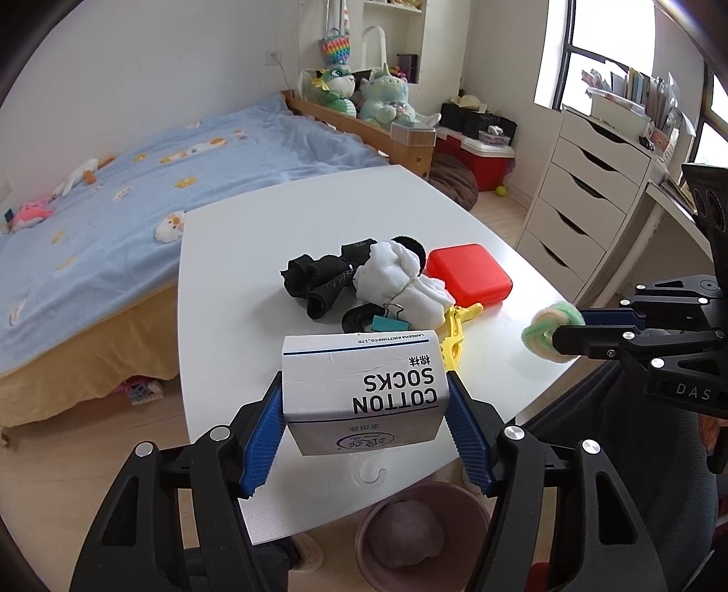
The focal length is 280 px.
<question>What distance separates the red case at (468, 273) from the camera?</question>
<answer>22.1 cm or so.</answer>
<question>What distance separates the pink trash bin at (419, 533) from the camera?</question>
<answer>42.3 cm or so.</answer>
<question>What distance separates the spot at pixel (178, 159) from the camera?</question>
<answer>72.4 cm or so.</answer>
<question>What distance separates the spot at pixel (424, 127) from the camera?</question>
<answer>41.2 cm or so.</answer>
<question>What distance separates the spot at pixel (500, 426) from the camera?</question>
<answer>7.8 cm or so.</answer>
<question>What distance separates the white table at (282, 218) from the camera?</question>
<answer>29.9 cm or so.</answer>
